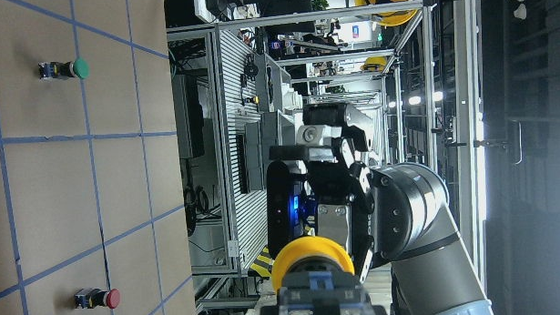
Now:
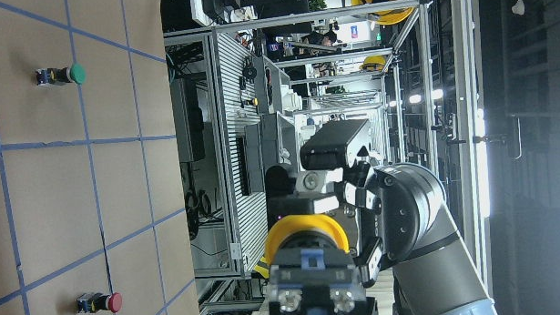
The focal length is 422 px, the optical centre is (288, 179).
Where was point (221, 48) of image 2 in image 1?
[223, 45]
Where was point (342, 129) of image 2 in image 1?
moved
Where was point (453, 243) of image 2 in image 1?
moved
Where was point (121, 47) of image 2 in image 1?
[124, 42]
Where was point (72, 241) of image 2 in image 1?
[71, 236]
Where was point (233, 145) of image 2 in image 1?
[233, 142]
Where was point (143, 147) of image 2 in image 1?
[144, 143]
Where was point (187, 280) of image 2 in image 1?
[184, 277]
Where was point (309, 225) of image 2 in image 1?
moved
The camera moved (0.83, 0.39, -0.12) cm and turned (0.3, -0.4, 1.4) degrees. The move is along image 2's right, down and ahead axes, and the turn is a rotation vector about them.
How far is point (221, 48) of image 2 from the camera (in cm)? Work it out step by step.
Match in image 1: (223, 45)
Lens distortion: small
Without the rotation = (223, 45) rotated by (-0.3, 0.4, -1.4) degrees = (223, 49)
Shift in x = 223 − 221 = 2 px, too small to triangulate
Depth ≈ 201.8 cm
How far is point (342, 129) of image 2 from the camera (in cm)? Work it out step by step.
Match in image 1: it moved, so can't triangulate
Depth ≈ 26.2 cm
